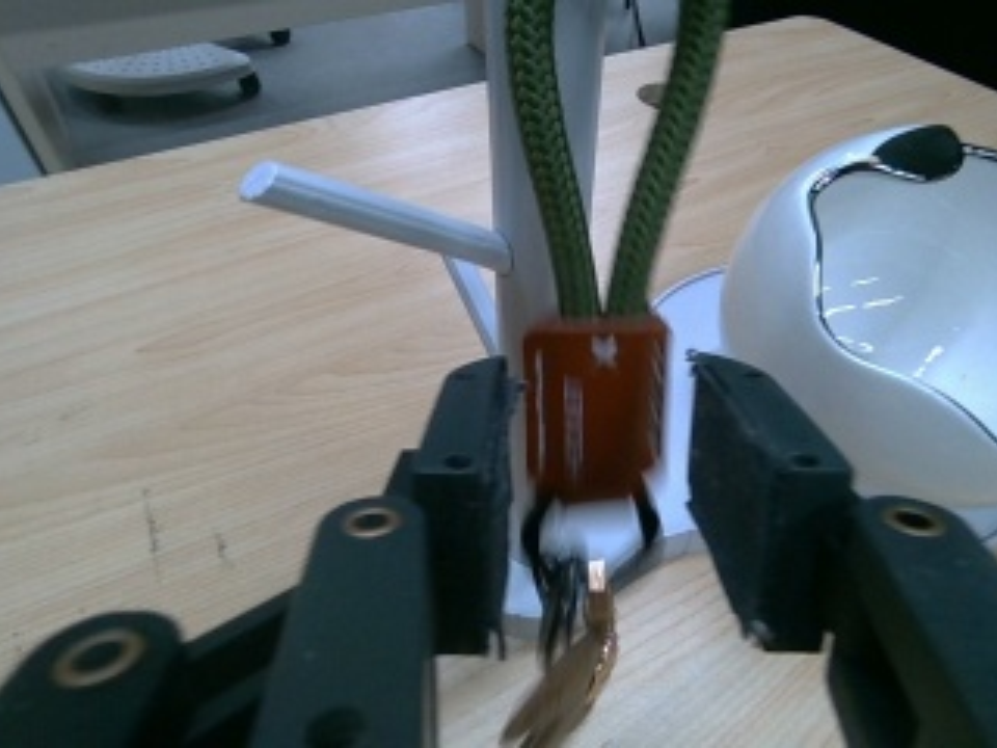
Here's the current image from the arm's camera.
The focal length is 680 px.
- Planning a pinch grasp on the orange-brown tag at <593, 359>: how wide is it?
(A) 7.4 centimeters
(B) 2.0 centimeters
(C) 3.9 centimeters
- (B)
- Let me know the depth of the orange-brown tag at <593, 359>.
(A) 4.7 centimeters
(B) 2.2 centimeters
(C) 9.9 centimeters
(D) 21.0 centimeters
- (C)
